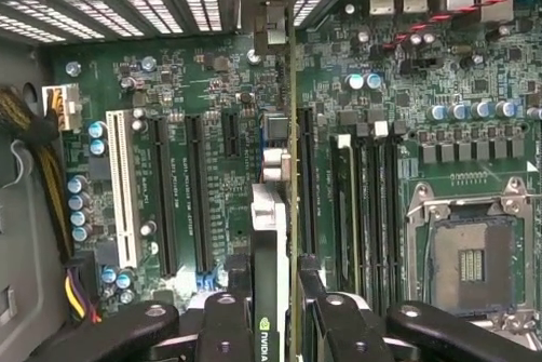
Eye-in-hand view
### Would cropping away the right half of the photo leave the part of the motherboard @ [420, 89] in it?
no

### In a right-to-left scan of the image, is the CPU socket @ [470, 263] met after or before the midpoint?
before

